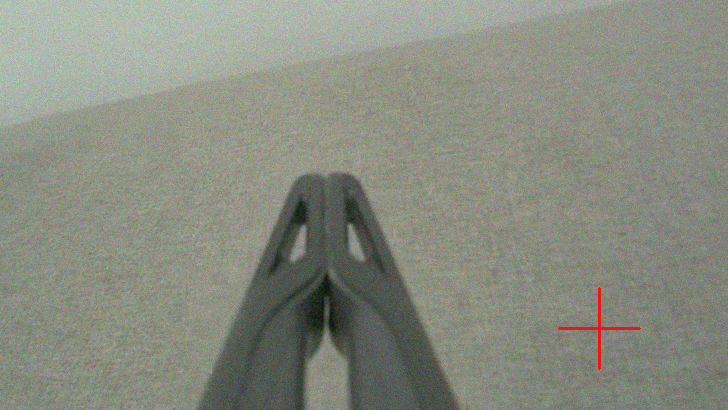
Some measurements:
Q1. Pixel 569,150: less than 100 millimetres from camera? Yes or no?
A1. No.

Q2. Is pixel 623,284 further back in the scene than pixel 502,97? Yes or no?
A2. No.

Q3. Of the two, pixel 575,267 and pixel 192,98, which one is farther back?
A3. Pixel 192,98.

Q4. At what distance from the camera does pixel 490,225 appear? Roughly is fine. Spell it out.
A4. Two hundred eighty-four millimetres.

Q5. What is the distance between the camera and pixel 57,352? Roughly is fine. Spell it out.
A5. Two hundred eighty-three millimetres.

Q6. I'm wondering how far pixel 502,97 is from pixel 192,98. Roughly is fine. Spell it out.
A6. Two hundred seventy-two millimetres.

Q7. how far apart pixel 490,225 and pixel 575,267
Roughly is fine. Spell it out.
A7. Forty-four millimetres.

